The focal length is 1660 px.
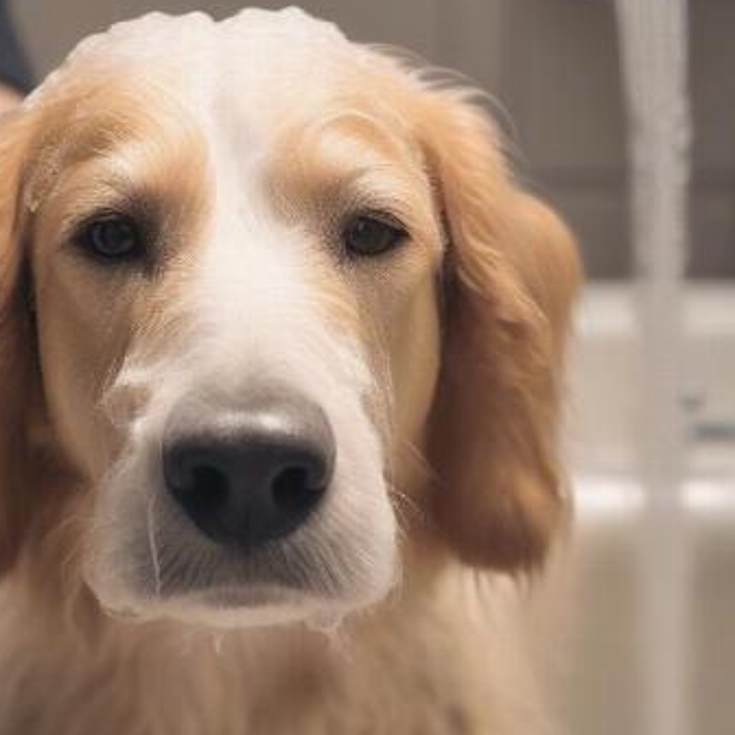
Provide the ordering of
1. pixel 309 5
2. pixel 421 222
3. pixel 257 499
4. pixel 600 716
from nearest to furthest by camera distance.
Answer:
pixel 257 499 < pixel 421 222 < pixel 600 716 < pixel 309 5

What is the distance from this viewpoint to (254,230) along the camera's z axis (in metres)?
0.62

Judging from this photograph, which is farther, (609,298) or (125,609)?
(609,298)

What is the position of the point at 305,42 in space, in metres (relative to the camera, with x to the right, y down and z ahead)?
(-0.03, -0.13, 0.68)

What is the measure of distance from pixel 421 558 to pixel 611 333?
0.52 m

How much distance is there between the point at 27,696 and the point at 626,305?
0.65 metres

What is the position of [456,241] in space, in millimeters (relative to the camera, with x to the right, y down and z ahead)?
(37, -53, 713)

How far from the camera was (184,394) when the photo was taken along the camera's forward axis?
1.79 feet

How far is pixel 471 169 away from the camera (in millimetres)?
717

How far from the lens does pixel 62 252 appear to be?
2.16ft

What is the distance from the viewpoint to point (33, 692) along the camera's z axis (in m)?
0.78

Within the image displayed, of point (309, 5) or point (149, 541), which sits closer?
point (149, 541)

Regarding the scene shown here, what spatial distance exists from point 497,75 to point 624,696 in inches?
21.2

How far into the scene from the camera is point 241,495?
539mm

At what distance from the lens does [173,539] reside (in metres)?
0.56

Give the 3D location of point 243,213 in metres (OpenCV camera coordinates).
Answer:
(-0.05, -0.06, 0.62)

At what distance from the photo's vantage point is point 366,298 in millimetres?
649

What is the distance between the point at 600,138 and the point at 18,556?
31.8 inches

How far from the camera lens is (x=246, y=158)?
63 centimetres

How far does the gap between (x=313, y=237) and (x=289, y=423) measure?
12 centimetres

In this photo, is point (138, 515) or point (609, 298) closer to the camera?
point (138, 515)

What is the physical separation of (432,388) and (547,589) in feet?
1.15

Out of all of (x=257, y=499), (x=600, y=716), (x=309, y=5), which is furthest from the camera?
(x=309, y=5)
